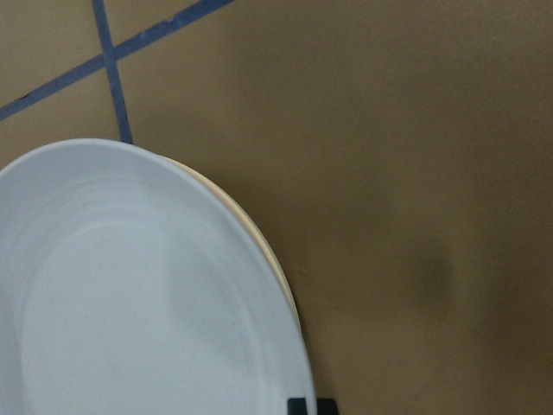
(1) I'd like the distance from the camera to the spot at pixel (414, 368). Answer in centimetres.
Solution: 20.0 cm
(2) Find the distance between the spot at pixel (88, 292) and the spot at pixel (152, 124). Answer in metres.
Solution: 0.111 m
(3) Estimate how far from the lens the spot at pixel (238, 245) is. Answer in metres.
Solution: 0.200 m
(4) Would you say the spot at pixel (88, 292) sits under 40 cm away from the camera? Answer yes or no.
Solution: yes
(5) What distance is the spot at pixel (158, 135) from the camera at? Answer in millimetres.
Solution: 258 mm
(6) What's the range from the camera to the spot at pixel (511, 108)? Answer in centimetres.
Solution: 17.6 cm
